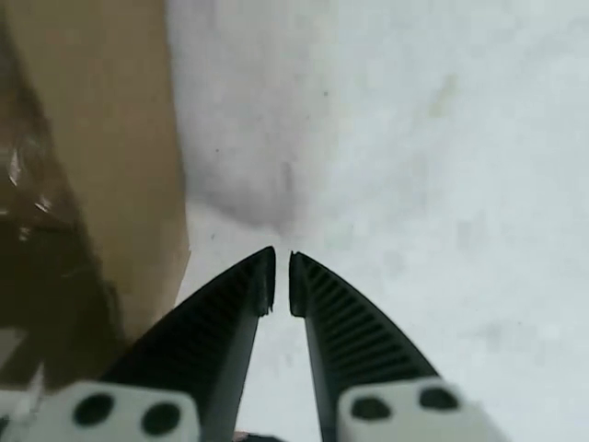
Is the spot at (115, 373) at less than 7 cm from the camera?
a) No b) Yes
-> a
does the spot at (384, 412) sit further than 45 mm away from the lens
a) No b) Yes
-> b
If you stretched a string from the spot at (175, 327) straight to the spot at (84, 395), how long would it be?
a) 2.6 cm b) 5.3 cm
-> a
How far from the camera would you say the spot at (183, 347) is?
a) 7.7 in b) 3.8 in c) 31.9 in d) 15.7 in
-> b
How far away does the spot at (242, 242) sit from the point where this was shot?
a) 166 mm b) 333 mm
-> a
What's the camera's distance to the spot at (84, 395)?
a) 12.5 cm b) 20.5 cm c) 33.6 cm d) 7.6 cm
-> d
